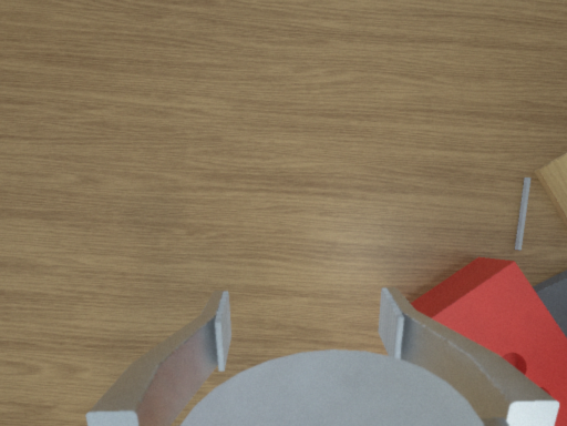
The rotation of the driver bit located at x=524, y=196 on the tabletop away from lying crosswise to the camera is 80°.
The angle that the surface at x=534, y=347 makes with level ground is 0°.
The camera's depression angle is 86°.
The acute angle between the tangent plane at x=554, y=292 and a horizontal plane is 1°.
